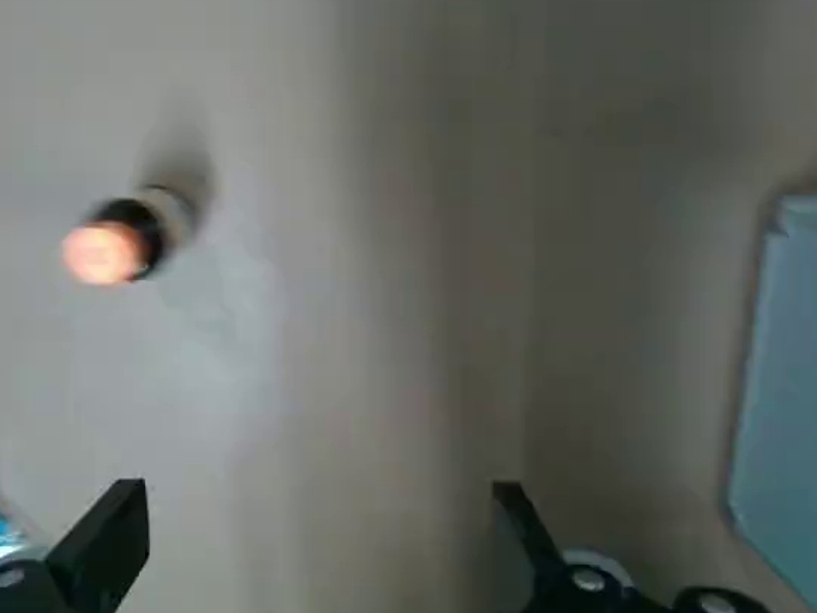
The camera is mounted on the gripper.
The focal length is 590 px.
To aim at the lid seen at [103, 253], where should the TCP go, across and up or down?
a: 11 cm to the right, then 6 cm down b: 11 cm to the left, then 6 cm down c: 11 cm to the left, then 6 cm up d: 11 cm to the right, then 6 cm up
c
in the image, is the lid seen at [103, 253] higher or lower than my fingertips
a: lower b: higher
b
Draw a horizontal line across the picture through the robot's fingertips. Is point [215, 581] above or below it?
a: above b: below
b
